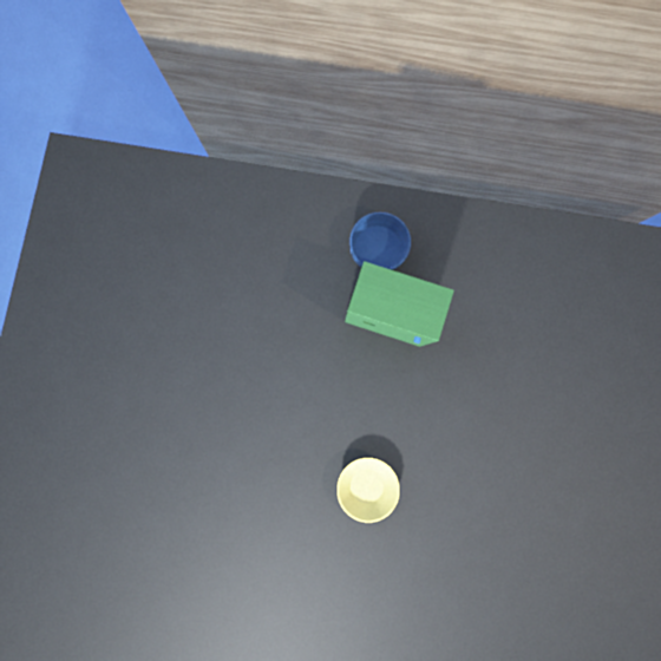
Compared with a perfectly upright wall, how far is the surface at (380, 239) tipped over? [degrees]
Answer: 90
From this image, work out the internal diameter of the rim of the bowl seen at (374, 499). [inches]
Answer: 3.1
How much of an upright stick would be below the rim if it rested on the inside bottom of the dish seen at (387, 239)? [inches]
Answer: 1.3
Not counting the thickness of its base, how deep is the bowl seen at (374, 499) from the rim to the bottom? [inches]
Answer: 0.8
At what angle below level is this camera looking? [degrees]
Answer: 84
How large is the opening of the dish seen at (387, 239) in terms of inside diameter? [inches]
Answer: 3.1
